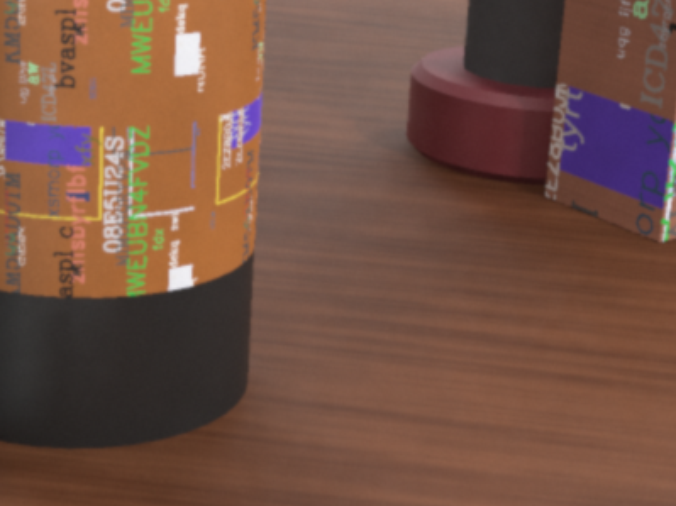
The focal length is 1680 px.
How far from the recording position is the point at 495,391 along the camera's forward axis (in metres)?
0.465

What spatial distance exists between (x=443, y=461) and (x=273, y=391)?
5.8cm

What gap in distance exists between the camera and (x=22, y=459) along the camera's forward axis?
0.413 metres

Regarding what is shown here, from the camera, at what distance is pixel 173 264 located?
0.412 meters

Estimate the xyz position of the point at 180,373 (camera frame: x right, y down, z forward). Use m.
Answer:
(-0.039, 0.030, 0.424)

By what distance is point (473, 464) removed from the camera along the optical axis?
42.2 centimetres

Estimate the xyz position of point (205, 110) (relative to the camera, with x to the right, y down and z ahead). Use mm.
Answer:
(-31, -34, 405)

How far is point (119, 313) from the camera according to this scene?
0.410 meters

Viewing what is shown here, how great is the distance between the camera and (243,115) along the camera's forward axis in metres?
0.418

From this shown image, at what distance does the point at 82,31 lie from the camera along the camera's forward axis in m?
0.384

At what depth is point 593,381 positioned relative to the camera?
1.561 feet

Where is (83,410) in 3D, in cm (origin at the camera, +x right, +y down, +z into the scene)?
(-6.2, 3.8, 41.6)

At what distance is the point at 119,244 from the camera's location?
1.324 feet
